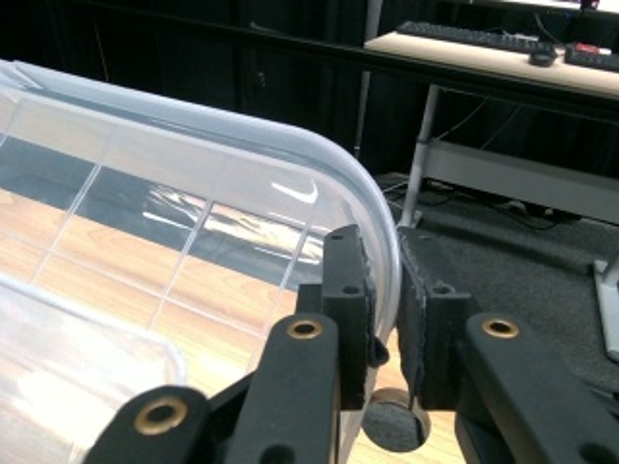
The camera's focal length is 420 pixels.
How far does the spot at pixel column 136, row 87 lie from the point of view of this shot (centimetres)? The camera is 139.2 centimetres from the spot at pixel column 136, row 87.
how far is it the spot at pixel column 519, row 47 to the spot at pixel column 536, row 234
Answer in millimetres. About 914 millimetres.
